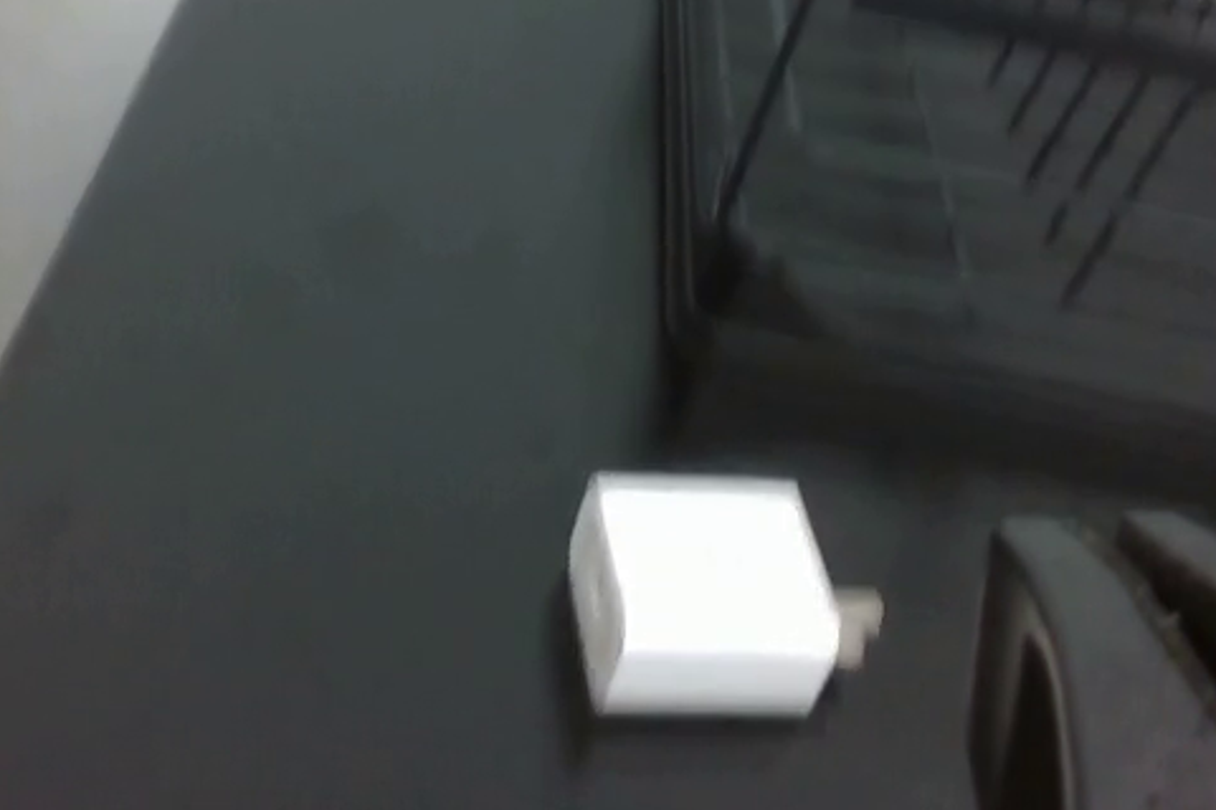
Query: Measure the width of the white charger from the image.
Result: 5.7 cm
